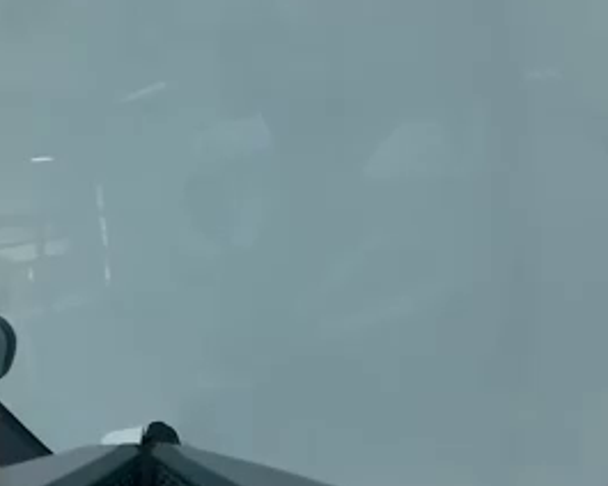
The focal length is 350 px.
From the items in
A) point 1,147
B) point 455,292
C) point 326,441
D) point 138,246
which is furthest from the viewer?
point 1,147

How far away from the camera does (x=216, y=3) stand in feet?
0.43

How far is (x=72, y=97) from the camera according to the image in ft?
0.55

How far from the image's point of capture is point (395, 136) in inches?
4.71

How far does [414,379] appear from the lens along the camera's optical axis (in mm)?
126

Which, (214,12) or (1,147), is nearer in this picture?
(214,12)

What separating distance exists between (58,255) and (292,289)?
0.17 metres

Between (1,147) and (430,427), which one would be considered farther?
(1,147)

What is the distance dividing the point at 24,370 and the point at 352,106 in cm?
33.9

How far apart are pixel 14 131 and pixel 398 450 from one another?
1.016 feet

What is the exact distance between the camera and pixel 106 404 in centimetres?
19.1

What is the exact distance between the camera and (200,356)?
0.519 ft

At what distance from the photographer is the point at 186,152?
0.484 feet

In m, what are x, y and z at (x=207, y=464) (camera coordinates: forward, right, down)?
(0.077, -0.020, 0.057)

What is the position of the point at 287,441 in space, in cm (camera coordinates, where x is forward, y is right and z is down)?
(14.6, -0.2, 8.8)

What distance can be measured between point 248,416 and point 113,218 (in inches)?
4.94

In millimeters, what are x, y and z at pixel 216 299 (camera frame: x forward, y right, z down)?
(151, -37, 25)

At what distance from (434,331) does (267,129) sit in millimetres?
93

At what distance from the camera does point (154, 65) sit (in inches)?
5.78

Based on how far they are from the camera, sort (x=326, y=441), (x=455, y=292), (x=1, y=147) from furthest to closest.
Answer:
(x=1, y=147)
(x=326, y=441)
(x=455, y=292)

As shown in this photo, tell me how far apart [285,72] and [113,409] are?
0.717 feet

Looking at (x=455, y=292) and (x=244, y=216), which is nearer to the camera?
(x=455, y=292)

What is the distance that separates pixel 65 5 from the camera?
0.16 meters
